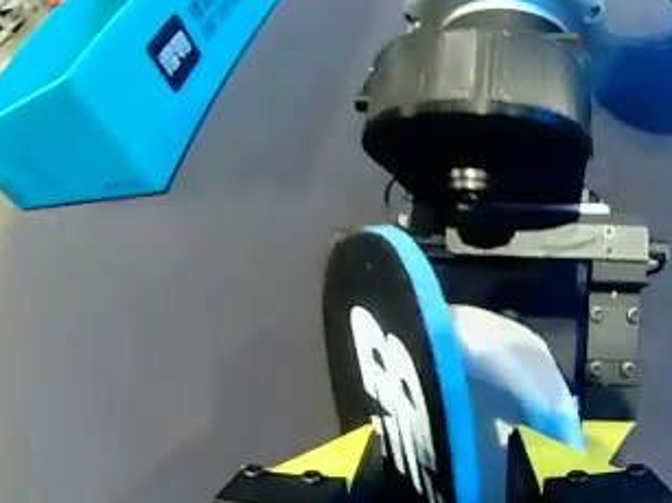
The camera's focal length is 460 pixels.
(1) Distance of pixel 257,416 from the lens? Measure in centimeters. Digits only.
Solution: 25.1
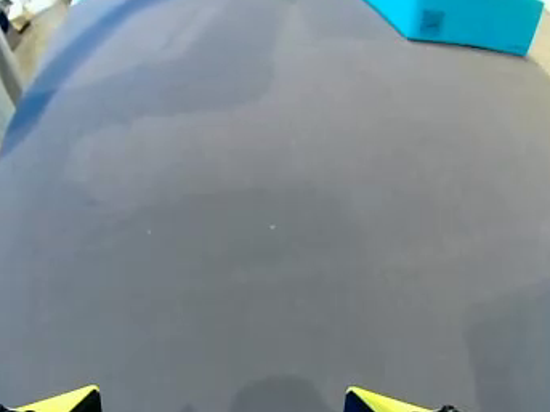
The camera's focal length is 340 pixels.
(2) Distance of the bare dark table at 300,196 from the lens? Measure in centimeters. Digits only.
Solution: 30.1
